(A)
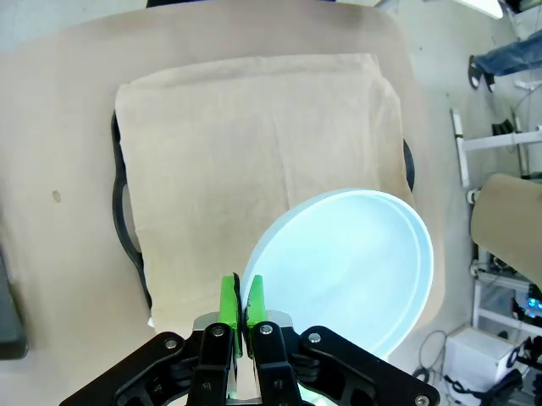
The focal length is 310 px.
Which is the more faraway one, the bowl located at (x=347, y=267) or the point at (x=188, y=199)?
The point at (x=188, y=199).

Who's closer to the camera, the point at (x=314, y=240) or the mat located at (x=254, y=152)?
The point at (x=314, y=240).

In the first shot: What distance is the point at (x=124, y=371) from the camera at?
8.4 centimetres.

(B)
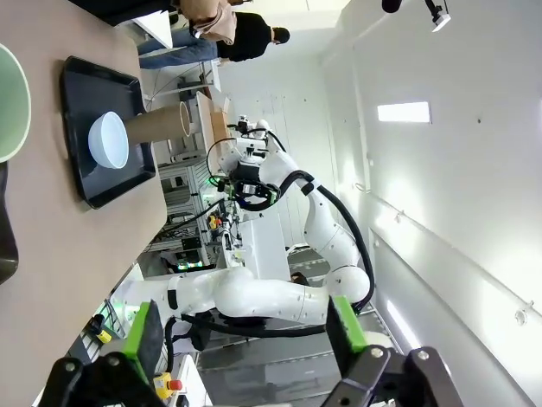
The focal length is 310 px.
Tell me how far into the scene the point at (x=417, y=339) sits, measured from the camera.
297.7 centimetres.

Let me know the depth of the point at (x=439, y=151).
230.4 centimetres.

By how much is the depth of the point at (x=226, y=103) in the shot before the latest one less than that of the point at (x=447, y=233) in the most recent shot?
198.7 centimetres.

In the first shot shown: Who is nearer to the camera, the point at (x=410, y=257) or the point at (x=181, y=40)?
The point at (x=410, y=257).

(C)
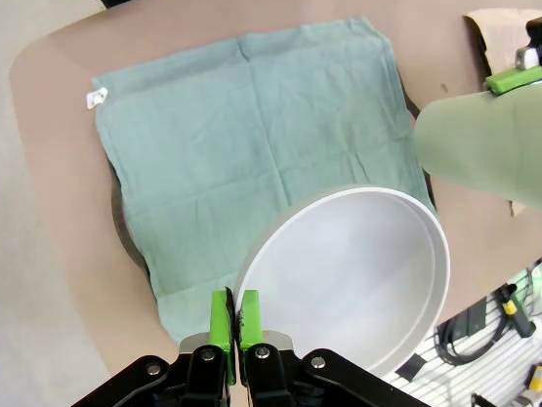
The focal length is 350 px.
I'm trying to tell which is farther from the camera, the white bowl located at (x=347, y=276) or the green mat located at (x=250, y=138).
The green mat.

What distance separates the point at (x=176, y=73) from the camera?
42.1 centimetres.

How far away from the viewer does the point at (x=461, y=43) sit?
49.9 centimetres.

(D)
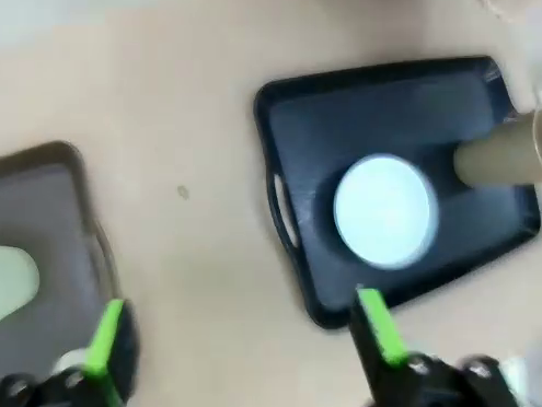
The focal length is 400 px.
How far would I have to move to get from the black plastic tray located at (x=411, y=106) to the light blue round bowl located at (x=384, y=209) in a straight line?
16.7 centimetres.

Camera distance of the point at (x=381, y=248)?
40.9 centimetres.

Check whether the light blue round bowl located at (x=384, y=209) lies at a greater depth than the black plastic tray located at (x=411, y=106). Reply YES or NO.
NO.

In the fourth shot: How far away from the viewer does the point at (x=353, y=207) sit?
40.5 centimetres.

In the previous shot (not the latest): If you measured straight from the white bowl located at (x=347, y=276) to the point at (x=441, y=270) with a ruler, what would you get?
5.1 centimetres.

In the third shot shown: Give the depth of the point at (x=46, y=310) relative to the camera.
119.5 centimetres.

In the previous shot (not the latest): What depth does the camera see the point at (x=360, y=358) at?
17.8 centimetres.

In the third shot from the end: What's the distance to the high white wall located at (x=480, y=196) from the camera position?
184.3 centimetres.

